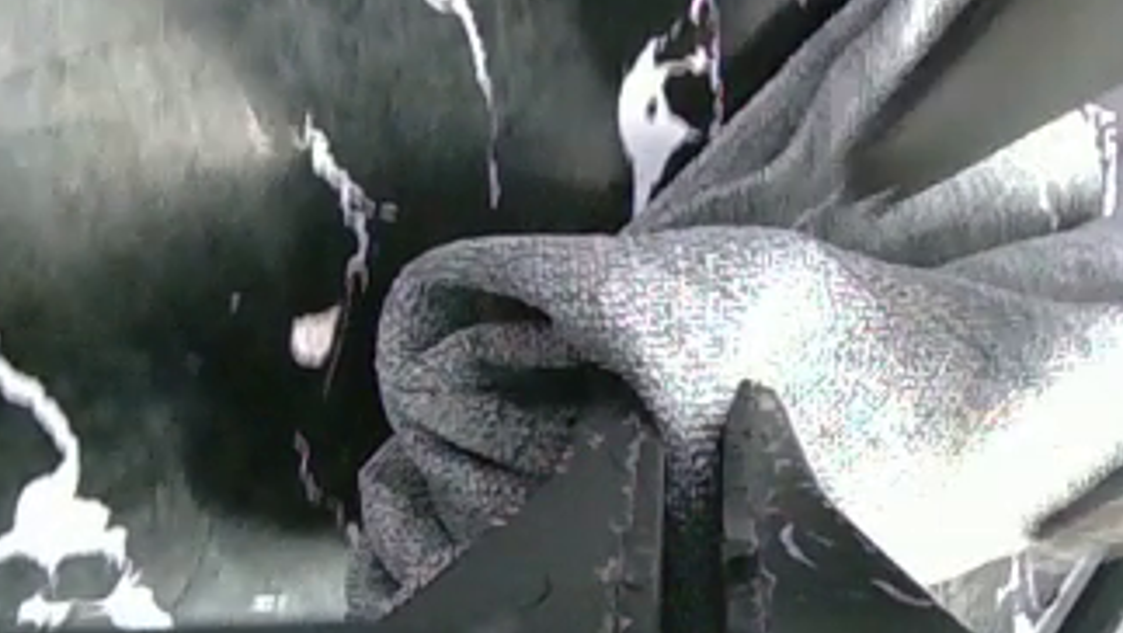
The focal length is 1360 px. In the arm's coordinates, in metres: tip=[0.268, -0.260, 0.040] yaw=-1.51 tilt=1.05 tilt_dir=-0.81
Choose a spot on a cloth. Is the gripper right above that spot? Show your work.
Cloth: at (971, 342)
Spot straight below the gripper: (505, 347)
Gap right in the picture ≈ 0.038 m
Gap up in the picture ≈ 0.000 m
Picture right, in the arm's axes = (cos(yaw), sin(yaw)) = (cos(-1.51), sin(-1.51)) = (0.061, -0.998)
Picture up, in the arm's axes = (-sin(yaw), cos(yaw)) = (0.998, 0.061)
Move = gap right × picture right + gap up × picture up = 0.038 × (0.061, -0.998) + 0.000 × (0.998, 0.061) = (0.002, -0.038) m
Target = tip + move = (0.268, -0.260) + (0.002, -0.038) = (0.270, -0.298) m
Distance to move = √(0.002² + (-0.038)²) = 0.038 m
Lined up (within 0.02 m)? 0.038 ≥ 0.02, so no
